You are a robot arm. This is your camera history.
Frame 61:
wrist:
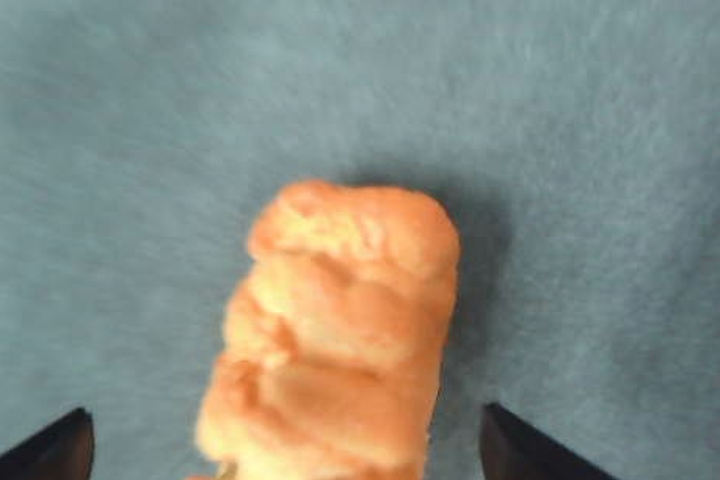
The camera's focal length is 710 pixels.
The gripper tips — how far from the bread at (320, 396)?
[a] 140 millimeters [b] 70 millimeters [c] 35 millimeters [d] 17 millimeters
c
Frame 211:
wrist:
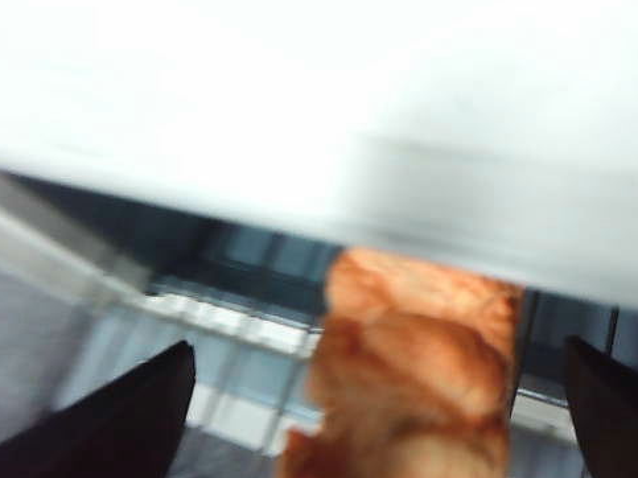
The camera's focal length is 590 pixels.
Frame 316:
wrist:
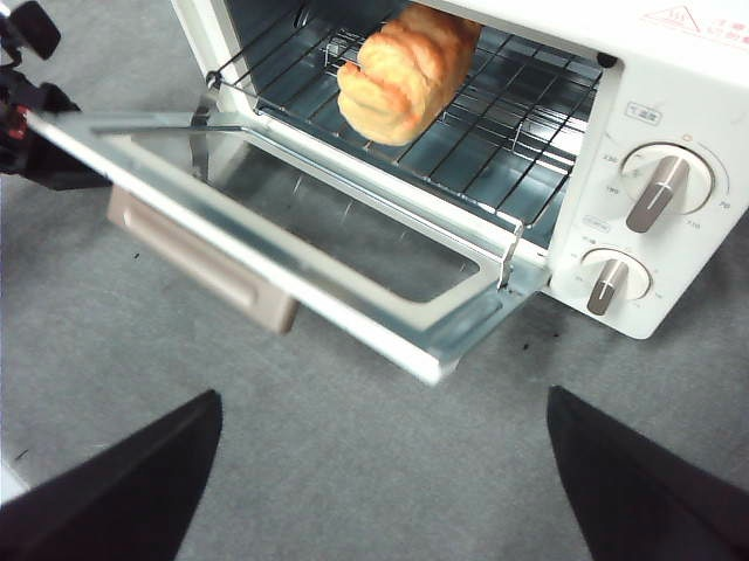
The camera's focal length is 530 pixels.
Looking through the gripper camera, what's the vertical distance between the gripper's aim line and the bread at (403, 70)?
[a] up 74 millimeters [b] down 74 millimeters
a
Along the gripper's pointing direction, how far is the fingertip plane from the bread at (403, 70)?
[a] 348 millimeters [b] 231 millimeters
b
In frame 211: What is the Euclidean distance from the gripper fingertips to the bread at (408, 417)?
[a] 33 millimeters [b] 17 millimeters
a
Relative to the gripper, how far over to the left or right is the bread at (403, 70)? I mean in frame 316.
right 12 millimeters
